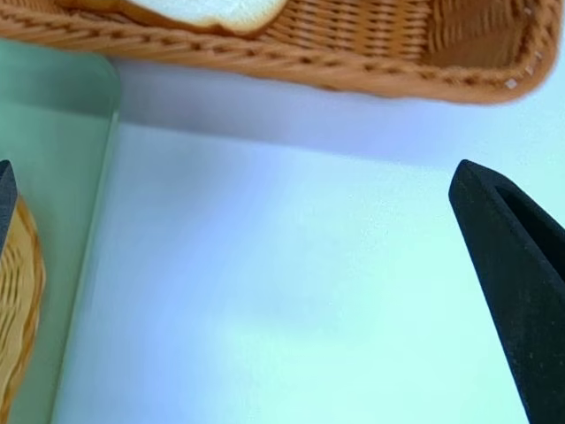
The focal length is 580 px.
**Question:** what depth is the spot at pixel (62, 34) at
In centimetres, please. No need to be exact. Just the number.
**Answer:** 25

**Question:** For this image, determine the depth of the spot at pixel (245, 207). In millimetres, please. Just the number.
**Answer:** 341

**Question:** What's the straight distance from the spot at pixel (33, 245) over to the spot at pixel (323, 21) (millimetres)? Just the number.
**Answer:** 218

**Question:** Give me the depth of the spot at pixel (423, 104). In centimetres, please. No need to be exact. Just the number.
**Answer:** 37

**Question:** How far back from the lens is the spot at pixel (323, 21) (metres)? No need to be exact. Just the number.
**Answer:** 0.36

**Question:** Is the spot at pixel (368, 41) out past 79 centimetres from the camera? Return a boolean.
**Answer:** False

